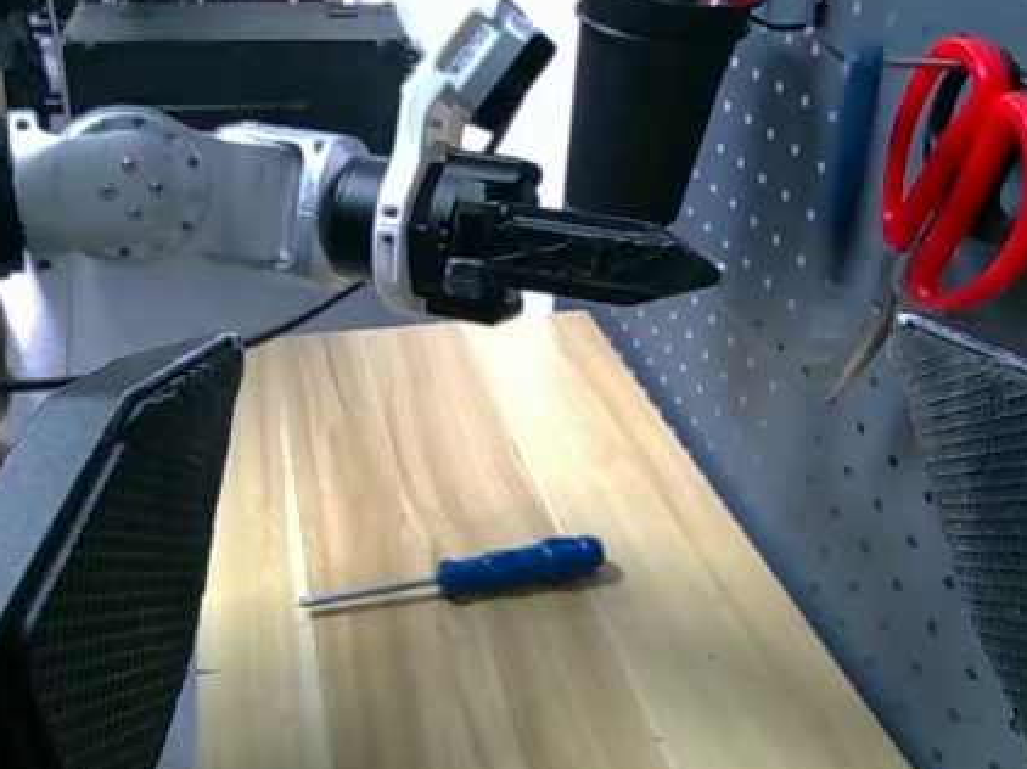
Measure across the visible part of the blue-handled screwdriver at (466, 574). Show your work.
Actual size ≈ 15.5 cm
Edges: (300, 602), (605, 552)
Size in the image = √((605 - 300)² + (602 - 552)²) = 309 px
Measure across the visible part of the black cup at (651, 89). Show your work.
Actual size ≈ 6.3 cm
Edges: (578, 84), (717, 95)
Size in the image = √((717 - 578)² + (95 - 84)²) = 139 px
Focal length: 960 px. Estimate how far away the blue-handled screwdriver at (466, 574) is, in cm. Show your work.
Distance from the camera = focal length · actual size / size in the image = 960 · 15.5 / 309 = 48.2 cm
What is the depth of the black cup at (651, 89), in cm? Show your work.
Distance from the camera = focal length · actual size / size in the image = 960 · 6.3 / 139 = 43.5 cm
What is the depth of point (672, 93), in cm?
42.4
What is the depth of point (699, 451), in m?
0.62
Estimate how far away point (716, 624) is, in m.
0.46
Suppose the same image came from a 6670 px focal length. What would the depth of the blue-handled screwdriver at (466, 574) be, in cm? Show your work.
Distance from the camera = focal length · actual size / size in the image = 6670 · 15.5 / 309 = 334.6 cm
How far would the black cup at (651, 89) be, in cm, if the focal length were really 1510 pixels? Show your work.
Distance from the camera = focal length · actual size / size in the image = 1510 · 6.3 / 139 = 68.4 cm
